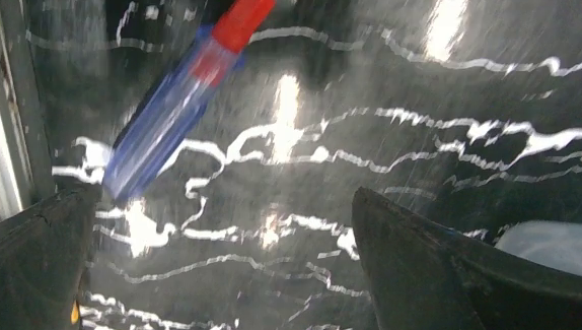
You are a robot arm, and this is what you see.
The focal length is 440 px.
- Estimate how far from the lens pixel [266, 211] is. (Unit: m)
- Approximately 0.214 m.
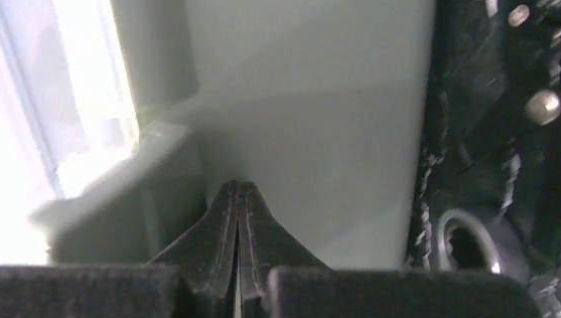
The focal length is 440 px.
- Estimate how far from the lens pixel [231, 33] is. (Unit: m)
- Approximately 0.125 m.
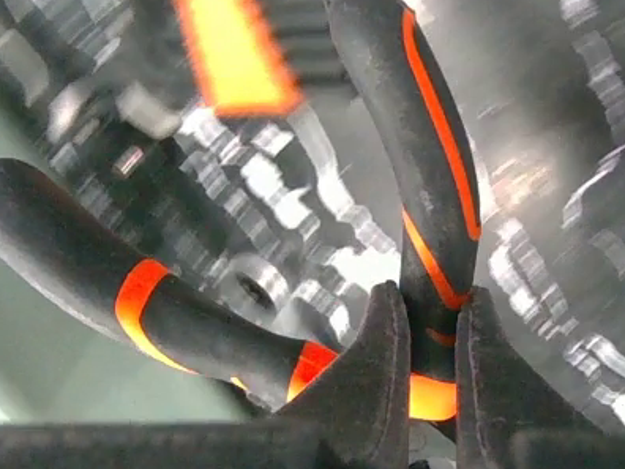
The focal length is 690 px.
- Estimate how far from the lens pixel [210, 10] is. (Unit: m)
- Approximately 0.203 m.
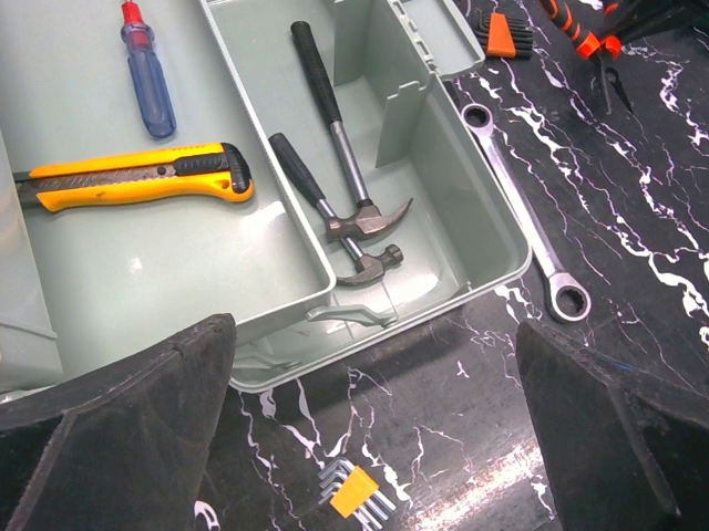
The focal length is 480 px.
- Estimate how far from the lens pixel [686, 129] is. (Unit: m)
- Approximately 0.476 m.
